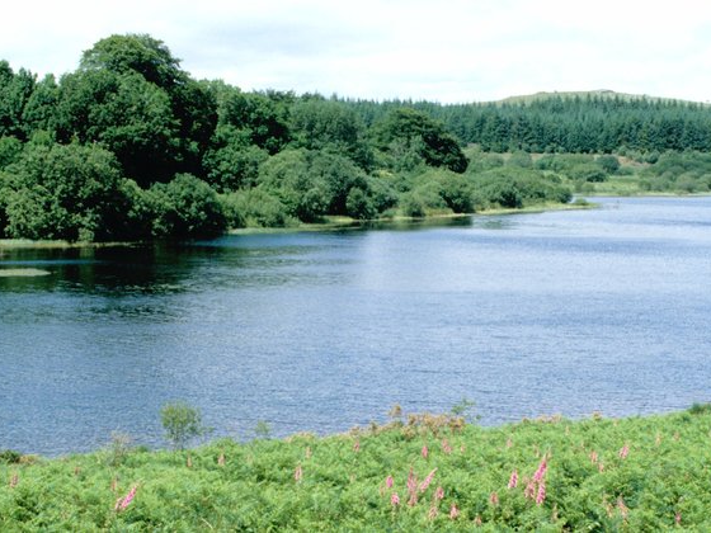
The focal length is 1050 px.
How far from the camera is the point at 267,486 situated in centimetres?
1621

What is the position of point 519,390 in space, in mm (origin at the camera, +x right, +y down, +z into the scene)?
(5892, 4436, 37512)

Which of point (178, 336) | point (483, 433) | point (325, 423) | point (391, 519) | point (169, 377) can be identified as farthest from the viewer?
point (178, 336)

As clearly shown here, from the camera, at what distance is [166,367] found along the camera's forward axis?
135 feet

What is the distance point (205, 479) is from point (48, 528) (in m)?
3.63

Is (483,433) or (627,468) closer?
(627,468)

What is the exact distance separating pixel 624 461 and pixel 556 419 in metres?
9.88

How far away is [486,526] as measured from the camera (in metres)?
13.1

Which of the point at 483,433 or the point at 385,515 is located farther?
the point at 483,433

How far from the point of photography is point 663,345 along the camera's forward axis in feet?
156

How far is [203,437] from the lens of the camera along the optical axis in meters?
30.6

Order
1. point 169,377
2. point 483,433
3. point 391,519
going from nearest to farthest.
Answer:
1. point 391,519
2. point 483,433
3. point 169,377

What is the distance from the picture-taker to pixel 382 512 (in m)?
13.6

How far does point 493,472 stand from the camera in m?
15.9

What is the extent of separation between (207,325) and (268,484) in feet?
116

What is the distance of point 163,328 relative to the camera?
165 feet

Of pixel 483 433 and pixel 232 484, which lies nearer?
pixel 232 484

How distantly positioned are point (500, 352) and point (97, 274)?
114ft

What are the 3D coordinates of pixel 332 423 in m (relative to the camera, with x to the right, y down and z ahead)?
(-0.73, 4.85, 32.48)

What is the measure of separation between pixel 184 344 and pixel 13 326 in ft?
30.7

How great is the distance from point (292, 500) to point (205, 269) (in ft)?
202

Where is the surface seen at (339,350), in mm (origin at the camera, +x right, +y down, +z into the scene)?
(-676, 3604, 44796)

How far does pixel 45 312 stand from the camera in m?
53.8
